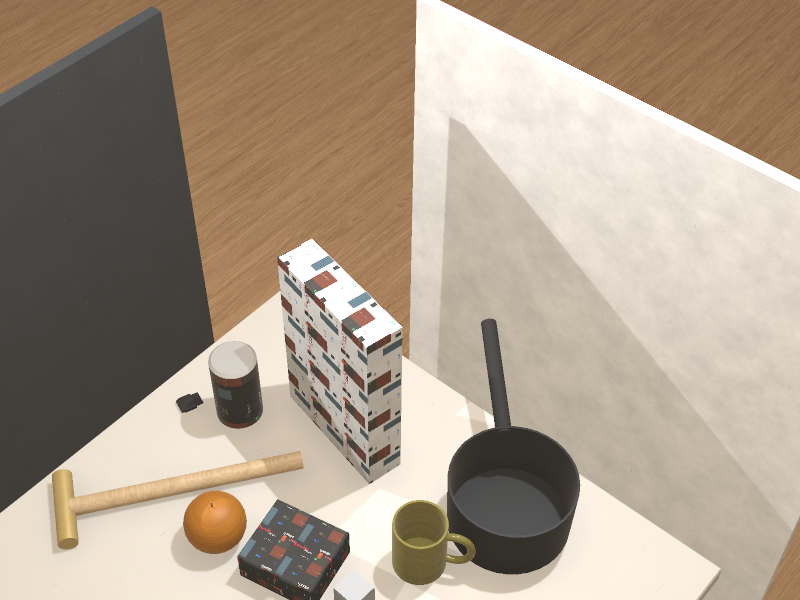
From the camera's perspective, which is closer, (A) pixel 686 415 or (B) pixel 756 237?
(B) pixel 756 237

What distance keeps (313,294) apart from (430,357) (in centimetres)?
90.0

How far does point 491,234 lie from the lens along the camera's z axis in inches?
80.79

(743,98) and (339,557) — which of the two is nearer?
(339,557)

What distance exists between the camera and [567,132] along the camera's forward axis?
5.873 feet

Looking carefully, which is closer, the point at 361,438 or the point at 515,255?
the point at 361,438

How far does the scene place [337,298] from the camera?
1.529 m

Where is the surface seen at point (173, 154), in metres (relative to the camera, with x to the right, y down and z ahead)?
(-0.355, -0.228, 1.946)

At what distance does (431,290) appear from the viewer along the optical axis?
89.44 inches

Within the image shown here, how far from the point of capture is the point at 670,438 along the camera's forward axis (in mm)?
2046

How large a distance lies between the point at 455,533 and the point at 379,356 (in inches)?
10.80

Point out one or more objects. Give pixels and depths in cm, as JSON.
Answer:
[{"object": "plug", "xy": [189, 402], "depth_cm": 177.7}, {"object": "can", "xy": [236, 384], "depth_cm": 167.6}]

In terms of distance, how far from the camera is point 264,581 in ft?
5.168

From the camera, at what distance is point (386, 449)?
1.664m

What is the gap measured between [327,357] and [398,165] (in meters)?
1.918

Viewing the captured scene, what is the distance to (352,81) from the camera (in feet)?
12.167

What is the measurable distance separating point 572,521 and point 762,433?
1.403ft

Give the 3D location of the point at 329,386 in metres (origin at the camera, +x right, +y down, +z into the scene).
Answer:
(-0.093, 0.115, 1.642)
